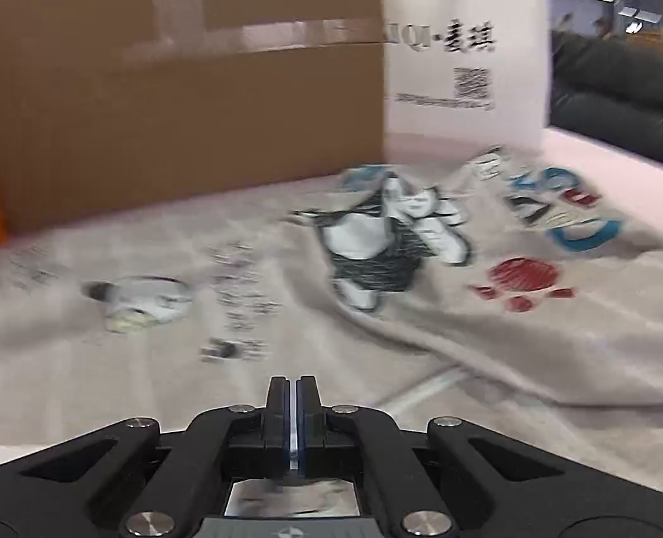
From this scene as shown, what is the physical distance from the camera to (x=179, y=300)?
270 mm

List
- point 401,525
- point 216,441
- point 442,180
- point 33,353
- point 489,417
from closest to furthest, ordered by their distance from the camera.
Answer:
point 401,525, point 216,441, point 489,417, point 33,353, point 442,180

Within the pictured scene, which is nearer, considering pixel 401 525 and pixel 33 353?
pixel 401 525

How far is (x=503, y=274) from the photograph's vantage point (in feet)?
0.945

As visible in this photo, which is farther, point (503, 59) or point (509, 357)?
point (503, 59)

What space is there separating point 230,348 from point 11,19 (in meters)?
0.359

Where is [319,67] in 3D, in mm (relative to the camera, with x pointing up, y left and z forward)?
(199, 9, 438)

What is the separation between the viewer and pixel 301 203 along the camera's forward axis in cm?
40.5

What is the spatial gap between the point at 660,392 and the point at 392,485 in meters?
0.168

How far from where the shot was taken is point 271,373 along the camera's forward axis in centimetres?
21.8

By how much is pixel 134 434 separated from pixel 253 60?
0.405 meters

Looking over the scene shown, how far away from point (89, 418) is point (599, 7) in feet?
21.790

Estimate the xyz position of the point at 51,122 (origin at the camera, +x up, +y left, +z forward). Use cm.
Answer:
(13.8, 25.6, 36.5)

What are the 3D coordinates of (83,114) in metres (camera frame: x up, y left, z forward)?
(0.144, 0.226, 0.375)

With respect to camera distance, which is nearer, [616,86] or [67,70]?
[67,70]

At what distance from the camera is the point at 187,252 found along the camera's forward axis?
317 mm

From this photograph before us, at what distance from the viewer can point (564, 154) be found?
1.895ft

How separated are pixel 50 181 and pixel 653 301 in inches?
19.24

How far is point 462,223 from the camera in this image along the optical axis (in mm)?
342

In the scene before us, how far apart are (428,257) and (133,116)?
30.2 centimetres

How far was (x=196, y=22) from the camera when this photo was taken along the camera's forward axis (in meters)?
0.377

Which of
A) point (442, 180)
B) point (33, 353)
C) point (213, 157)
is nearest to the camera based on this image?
point (33, 353)

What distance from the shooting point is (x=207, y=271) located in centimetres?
29.3
